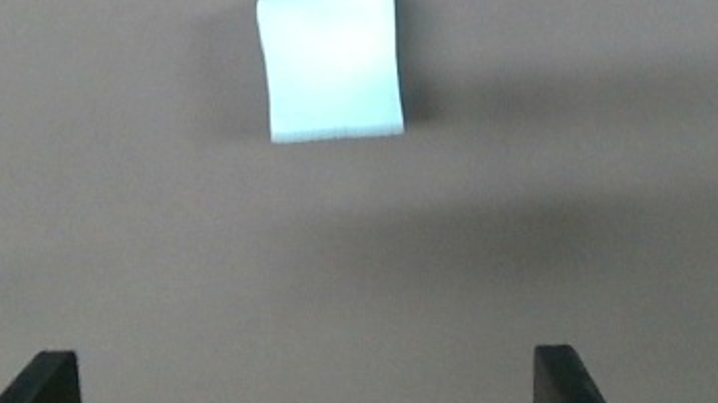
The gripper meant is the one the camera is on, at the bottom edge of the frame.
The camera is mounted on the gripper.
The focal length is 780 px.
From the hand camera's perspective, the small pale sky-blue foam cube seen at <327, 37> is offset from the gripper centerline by 76 millimetres up.
